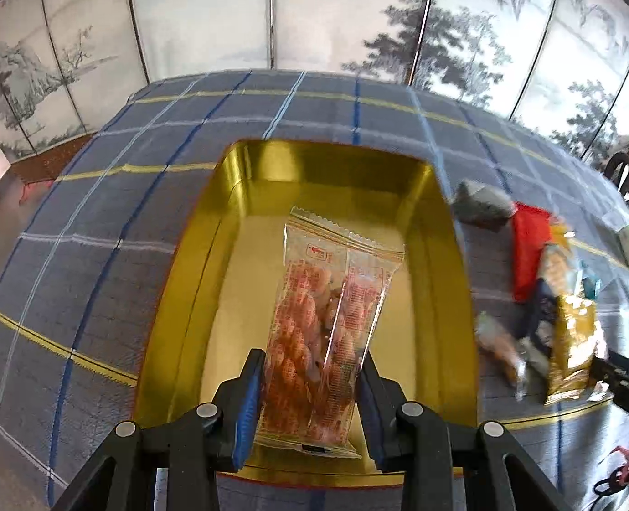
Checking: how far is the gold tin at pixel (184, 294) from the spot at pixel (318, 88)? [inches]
16.0 in
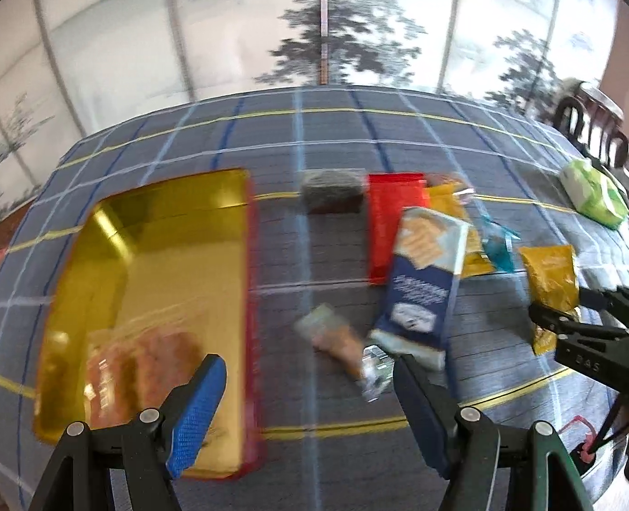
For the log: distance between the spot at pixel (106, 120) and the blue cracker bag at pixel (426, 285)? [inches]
48.6 in
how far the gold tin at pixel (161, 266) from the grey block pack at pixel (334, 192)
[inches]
6.8 in
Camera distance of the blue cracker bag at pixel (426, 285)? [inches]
7.4 in
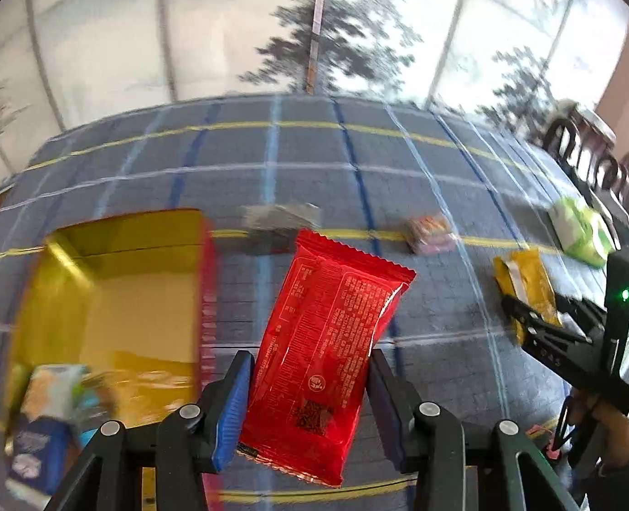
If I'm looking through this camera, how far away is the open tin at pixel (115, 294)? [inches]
8.0 in
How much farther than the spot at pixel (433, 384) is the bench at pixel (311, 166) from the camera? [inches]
5.4 in
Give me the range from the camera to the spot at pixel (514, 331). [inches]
8.7 in
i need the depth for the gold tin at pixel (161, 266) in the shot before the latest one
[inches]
9.1 in
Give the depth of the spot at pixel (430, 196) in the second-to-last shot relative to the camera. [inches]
9.8 in
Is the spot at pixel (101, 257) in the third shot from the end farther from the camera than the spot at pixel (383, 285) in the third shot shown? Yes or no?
yes
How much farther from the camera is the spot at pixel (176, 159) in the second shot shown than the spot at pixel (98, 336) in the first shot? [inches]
7.2 in
